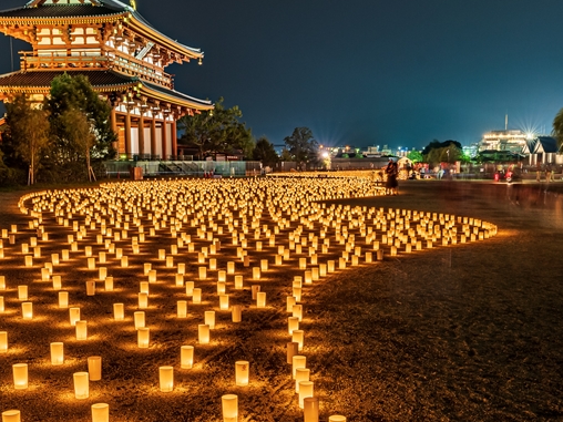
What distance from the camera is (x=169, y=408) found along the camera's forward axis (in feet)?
12.2

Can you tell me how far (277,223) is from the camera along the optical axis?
13.4 metres

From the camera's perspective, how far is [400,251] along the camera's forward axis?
390 inches

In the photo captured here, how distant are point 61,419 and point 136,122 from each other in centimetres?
4083

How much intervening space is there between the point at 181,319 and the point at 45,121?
2528cm

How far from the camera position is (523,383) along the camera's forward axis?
4134mm

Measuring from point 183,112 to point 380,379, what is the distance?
1749 inches

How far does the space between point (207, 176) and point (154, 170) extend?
3.59 metres

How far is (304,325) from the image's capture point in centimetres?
556

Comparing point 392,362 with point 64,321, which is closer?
point 392,362

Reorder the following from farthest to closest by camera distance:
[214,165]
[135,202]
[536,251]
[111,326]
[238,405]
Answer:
1. [214,165]
2. [135,202]
3. [536,251]
4. [111,326]
5. [238,405]

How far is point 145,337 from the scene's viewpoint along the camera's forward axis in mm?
4882

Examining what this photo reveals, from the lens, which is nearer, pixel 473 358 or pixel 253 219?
pixel 473 358

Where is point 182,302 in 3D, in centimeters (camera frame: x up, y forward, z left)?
(-92, 585, 100)

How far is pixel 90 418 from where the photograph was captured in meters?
3.55

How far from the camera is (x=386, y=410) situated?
3.70m

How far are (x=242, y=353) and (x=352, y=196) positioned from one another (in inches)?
727

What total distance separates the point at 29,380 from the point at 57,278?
2.91 m

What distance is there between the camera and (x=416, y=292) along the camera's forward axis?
6818mm

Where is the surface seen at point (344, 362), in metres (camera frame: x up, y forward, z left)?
(-1.18, 4.53, -0.49)

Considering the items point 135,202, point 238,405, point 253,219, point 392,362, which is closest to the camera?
point 238,405

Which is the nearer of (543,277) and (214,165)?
(543,277)

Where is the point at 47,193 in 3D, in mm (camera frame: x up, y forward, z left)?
(710, 23175, 9375)
